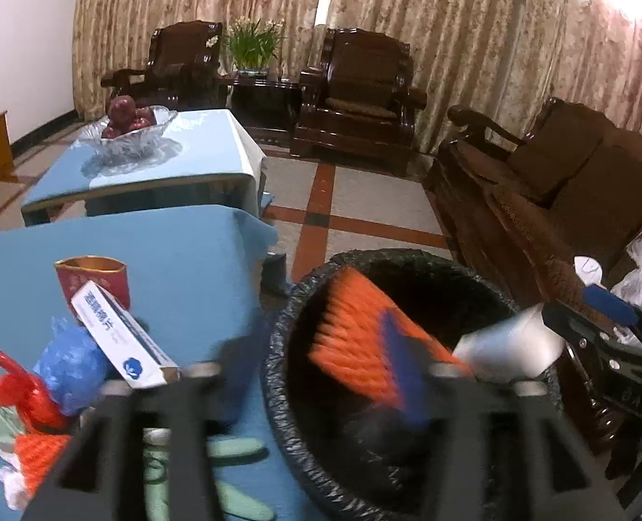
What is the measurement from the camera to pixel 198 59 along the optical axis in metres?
1.930

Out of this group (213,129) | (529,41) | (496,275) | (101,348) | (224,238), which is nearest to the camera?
(101,348)

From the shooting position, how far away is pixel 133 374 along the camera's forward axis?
0.181 m

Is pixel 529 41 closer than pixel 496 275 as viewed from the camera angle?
No

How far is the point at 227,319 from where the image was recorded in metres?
0.304

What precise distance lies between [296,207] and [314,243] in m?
0.296

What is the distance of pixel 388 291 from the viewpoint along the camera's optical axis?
1.267 ft

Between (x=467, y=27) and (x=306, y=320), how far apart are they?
9.358 ft

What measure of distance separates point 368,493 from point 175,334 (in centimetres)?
24.0

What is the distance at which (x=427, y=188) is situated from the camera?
180.9 centimetres

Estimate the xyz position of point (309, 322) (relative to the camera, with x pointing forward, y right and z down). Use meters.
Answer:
(0.304, -0.012, 0.066)

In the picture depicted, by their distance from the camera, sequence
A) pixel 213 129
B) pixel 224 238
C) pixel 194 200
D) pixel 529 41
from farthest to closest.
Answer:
pixel 529 41, pixel 213 129, pixel 194 200, pixel 224 238

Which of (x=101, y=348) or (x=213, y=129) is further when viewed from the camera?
(x=213, y=129)

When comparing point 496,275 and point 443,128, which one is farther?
point 443,128

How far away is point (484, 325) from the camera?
36.1 cm

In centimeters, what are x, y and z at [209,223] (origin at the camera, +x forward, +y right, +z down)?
(42.4, -17.1, -5.5)

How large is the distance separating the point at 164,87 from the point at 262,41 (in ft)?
3.360

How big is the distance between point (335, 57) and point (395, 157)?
1024 mm

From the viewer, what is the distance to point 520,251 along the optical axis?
816 millimetres

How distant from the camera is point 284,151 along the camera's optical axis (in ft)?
6.499

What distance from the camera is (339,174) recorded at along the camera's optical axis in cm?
181.1

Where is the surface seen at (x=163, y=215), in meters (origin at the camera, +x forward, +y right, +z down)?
(0.422, -0.255, -0.070)

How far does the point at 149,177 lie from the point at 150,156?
0.123 m
